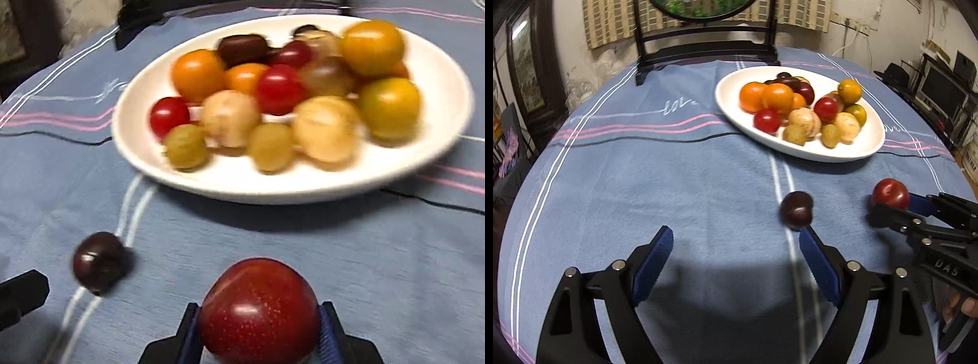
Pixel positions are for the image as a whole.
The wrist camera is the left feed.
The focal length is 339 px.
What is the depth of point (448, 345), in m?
0.118
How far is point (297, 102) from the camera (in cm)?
18.2
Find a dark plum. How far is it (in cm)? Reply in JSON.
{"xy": [98, 260], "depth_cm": 15.3}
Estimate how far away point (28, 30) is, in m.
1.039
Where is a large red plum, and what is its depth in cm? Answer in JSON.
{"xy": [260, 316], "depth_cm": 9.8}
